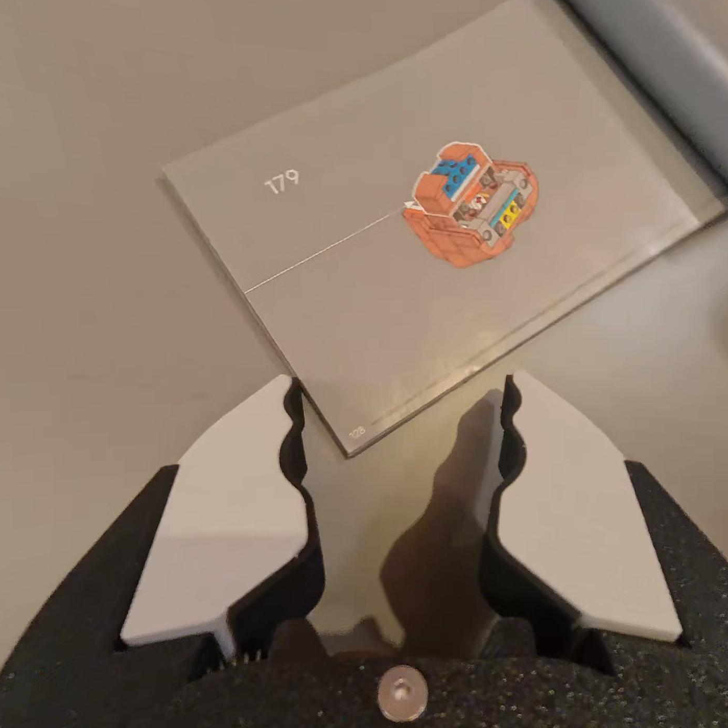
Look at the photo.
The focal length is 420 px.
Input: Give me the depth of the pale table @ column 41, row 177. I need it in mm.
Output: roughly 175 millimetres
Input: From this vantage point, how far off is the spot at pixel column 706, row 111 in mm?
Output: roughly 163 millimetres
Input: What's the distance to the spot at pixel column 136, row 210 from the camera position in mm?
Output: roughly 171 millimetres
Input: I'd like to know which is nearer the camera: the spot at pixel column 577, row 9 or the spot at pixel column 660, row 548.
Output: the spot at pixel column 660, row 548
